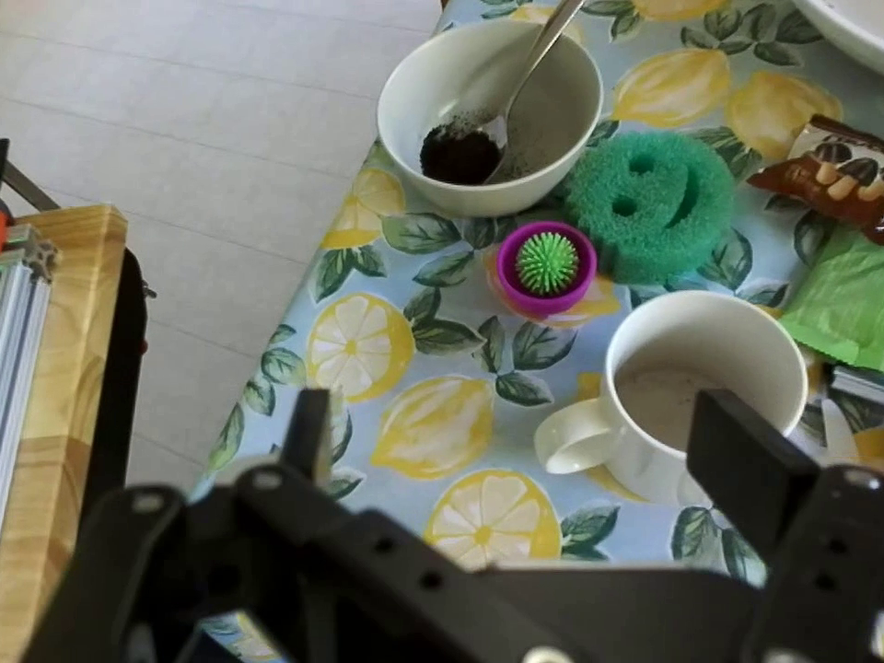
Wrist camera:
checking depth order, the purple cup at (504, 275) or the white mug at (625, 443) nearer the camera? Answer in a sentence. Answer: Of the purple cup at (504, 275) and the white mug at (625, 443), the one in front from the camera's view is the white mug.
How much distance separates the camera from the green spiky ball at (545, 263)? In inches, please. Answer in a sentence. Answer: The estimated depth of the green spiky ball at (545, 263) from the camera is 16.3 inches.
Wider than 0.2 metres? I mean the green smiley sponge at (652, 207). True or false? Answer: false
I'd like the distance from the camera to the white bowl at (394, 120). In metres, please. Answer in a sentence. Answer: From the viewpoint of this photo, the white bowl at (394, 120) is 0.465 metres away.
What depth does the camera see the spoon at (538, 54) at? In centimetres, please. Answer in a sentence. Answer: The z-distance from the camera to the spoon at (538, 54) is 45.1 centimetres.
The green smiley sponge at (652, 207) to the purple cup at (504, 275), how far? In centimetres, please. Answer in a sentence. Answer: The estimated distance from the purple cup at (504, 275) to the green smiley sponge at (652, 207) is 9.7 centimetres.
